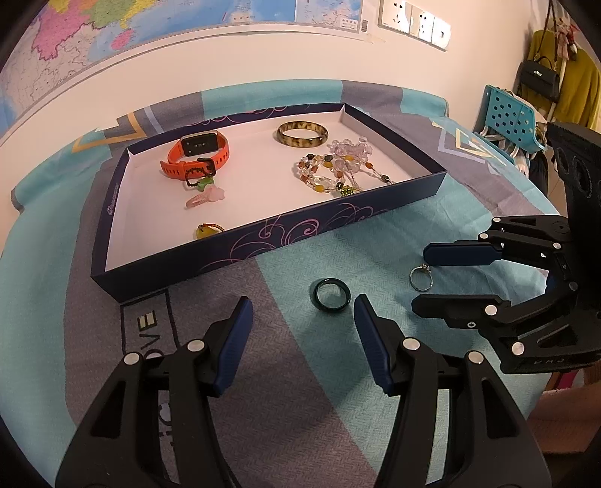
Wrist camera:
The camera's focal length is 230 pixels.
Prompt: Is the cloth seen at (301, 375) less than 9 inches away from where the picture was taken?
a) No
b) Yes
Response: b) Yes

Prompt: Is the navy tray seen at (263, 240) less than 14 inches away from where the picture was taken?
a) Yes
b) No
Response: a) Yes

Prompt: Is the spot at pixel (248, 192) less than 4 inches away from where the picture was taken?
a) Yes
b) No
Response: b) No

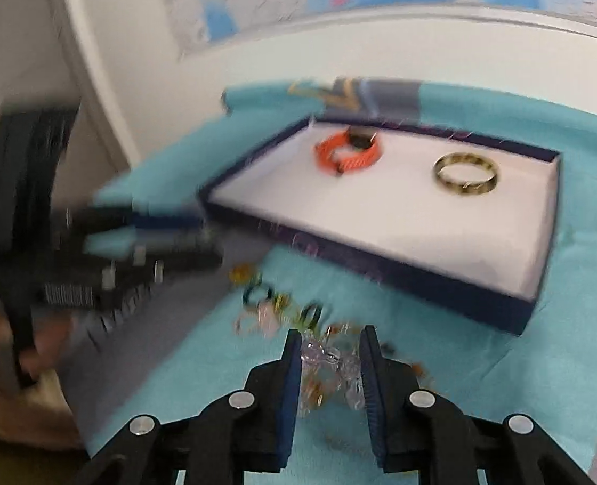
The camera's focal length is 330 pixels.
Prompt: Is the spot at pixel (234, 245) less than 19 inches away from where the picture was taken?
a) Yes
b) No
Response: a) Yes

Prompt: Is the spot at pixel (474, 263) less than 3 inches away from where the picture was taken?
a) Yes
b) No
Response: b) No

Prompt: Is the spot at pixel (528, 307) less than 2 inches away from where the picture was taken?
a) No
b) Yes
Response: a) No

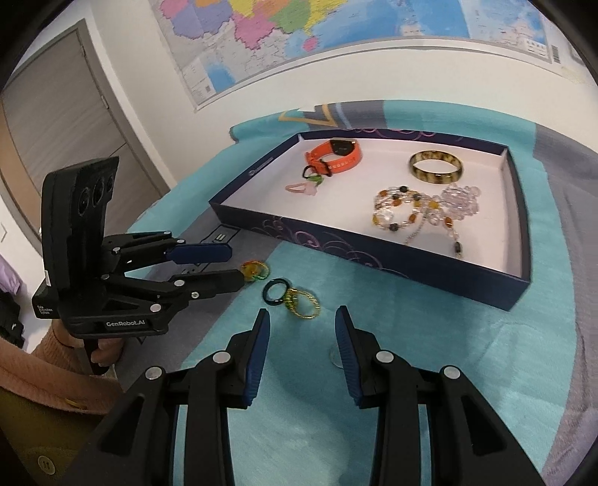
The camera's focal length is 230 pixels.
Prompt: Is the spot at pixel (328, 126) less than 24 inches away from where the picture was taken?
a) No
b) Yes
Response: b) Yes

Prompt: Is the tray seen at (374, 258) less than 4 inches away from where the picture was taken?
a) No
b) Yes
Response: a) No

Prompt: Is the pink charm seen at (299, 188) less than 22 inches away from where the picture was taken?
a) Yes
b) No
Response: a) Yes

